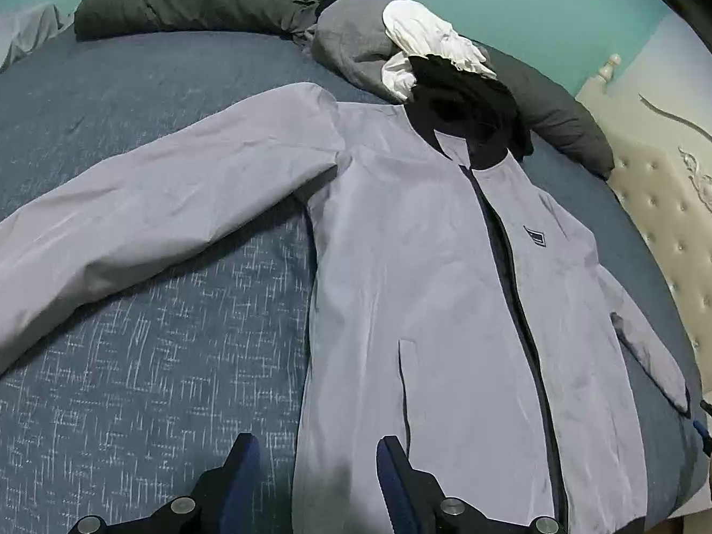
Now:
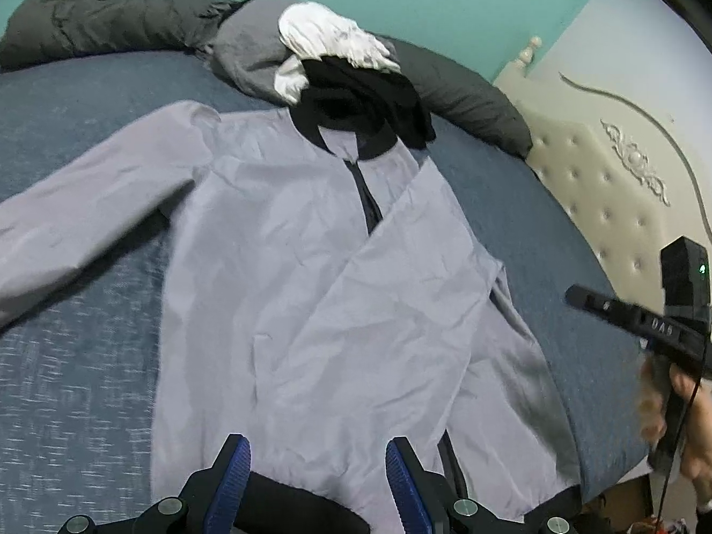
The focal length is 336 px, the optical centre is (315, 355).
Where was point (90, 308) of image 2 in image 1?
[215, 289]
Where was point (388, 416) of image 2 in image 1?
[513, 434]
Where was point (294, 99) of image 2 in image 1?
[404, 95]
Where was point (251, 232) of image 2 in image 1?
[391, 229]
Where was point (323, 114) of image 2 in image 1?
[436, 115]
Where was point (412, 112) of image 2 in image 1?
[512, 123]
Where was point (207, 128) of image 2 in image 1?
[333, 113]
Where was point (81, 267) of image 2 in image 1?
[211, 241]
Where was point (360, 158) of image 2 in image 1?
[472, 164]
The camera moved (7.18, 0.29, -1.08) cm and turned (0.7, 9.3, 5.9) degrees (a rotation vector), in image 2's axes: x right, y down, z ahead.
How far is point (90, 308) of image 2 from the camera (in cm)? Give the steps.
Match in image 1: (215, 289)
Lens distortion: too large to triangulate
Depth ≈ 22.4 cm
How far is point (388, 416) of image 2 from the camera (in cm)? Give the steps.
Match in image 1: (513, 434)
Lens distortion: too large to triangulate
Depth ≈ 27.8 cm
